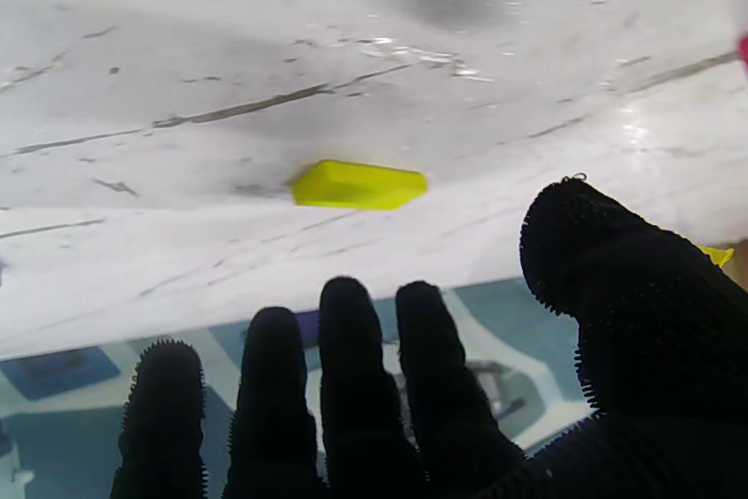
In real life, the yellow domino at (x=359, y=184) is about 4.6 cm long.
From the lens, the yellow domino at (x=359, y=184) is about 14.5 cm away.
